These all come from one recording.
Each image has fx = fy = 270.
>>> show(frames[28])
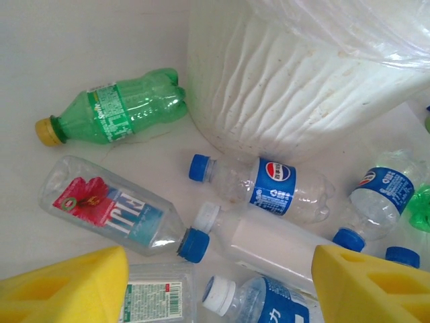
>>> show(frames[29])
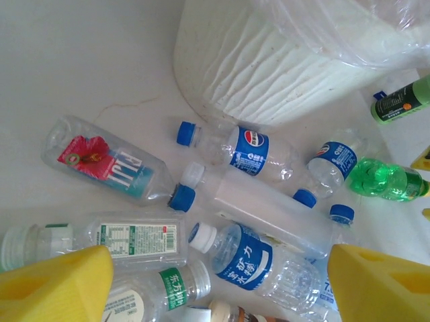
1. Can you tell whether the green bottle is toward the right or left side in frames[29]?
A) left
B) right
B
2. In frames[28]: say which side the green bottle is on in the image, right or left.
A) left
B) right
A
